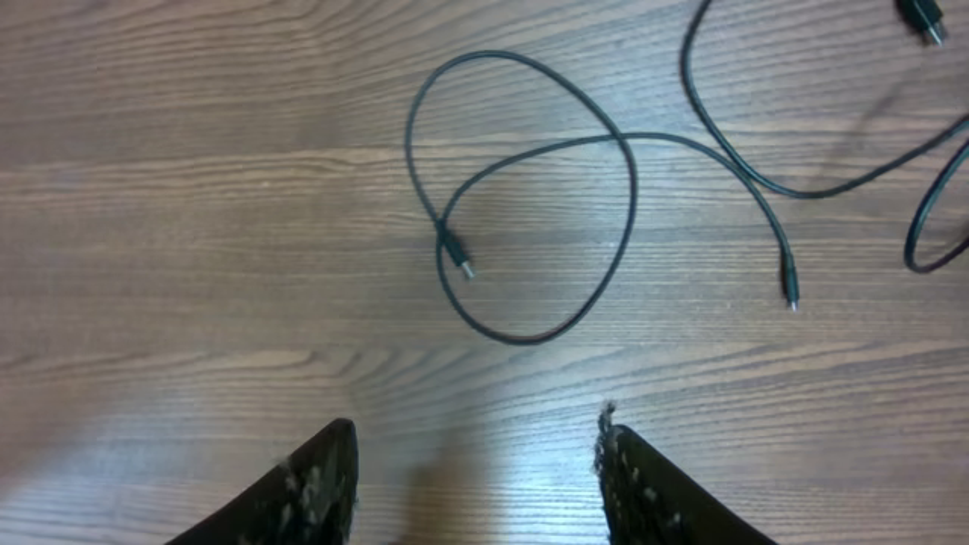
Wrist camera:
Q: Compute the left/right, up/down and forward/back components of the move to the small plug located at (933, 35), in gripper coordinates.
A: right: 29.3 centimetres; up: 7.1 centimetres; forward: 28.5 centimetres
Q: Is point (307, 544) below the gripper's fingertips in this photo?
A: yes
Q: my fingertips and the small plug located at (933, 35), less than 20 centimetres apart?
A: no
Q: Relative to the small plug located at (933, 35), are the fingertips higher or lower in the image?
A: lower
